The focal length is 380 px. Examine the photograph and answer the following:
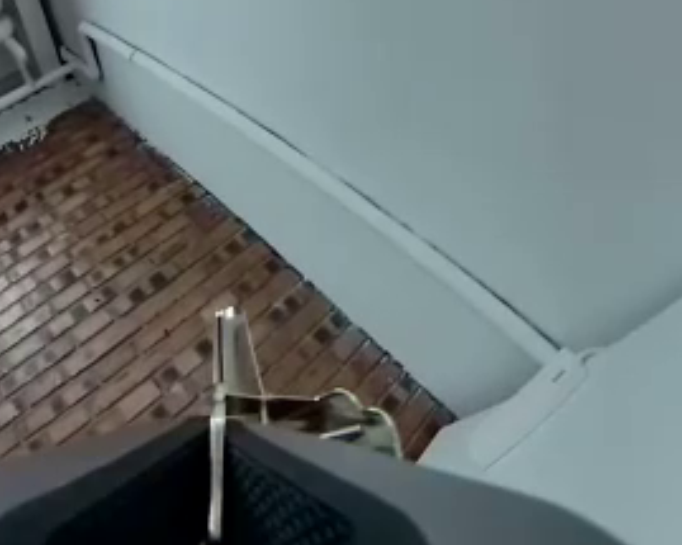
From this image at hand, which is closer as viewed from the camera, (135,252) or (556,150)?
(556,150)

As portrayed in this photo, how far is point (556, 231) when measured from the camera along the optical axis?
0.526 meters

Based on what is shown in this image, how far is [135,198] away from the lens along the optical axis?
1064 millimetres

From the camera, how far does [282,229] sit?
985mm

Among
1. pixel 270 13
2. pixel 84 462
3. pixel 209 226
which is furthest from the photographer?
pixel 209 226

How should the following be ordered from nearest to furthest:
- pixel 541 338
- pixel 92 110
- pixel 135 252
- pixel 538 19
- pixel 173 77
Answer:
pixel 538 19 < pixel 541 338 < pixel 173 77 < pixel 135 252 < pixel 92 110

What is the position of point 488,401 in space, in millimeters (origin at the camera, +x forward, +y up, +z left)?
(854, -281, -328)

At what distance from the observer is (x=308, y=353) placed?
0.972 metres

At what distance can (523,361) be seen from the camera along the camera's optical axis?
2.309ft

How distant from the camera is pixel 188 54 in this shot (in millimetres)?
755

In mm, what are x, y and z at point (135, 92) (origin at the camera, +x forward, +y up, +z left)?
(1037, 597, 647)

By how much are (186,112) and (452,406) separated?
1.032 meters

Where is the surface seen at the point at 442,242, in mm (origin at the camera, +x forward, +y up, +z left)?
(673, 50, -173)

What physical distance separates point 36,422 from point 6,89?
1.508 m

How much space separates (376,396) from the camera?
96.3 cm

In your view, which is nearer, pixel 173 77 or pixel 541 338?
pixel 541 338

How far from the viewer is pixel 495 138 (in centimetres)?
49.6

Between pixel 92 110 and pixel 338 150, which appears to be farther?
pixel 92 110

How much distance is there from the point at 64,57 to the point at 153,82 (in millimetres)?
728

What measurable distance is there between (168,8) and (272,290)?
2.498ft

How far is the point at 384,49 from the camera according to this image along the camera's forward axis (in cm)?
50.0

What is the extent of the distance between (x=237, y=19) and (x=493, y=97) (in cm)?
47.5

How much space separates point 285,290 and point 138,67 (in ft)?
2.627
